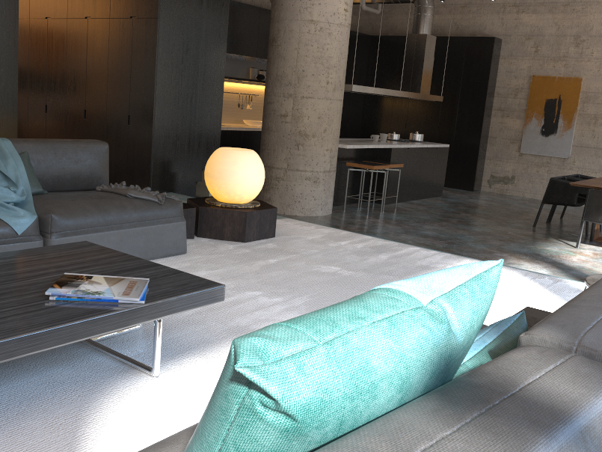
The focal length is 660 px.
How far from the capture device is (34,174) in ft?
12.5

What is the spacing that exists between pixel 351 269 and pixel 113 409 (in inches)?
94.1

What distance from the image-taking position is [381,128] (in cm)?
1455

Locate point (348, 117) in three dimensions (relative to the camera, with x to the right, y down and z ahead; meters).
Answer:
(1.01, -2.34, 14.32)

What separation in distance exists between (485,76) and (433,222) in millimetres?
5089

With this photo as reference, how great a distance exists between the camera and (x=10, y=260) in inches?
105

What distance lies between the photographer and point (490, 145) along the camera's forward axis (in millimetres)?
13603

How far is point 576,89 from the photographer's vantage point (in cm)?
1253

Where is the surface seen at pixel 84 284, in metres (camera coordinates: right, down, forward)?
(-0.78, 0.21, 2.36)

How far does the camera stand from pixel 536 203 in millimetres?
12530

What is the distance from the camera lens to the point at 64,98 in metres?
7.33

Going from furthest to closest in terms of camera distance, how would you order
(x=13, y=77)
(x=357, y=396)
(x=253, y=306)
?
(x=13, y=77), (x=253, y=306), (x=357, y=396)

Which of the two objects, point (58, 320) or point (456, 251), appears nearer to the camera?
point (58, 320)

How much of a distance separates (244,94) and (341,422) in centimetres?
1257

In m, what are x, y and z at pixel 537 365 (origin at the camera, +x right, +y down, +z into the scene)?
(0.37, 0.22, 1.05)

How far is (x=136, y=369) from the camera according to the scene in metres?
2.49

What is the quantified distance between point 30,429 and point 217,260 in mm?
2325

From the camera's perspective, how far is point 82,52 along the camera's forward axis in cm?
706

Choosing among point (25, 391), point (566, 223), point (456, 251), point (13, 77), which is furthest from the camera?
point (566, 223)

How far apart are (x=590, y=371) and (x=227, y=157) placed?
13.1ft

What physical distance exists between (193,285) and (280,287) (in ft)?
4.06

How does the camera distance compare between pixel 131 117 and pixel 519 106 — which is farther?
pixel 519 106
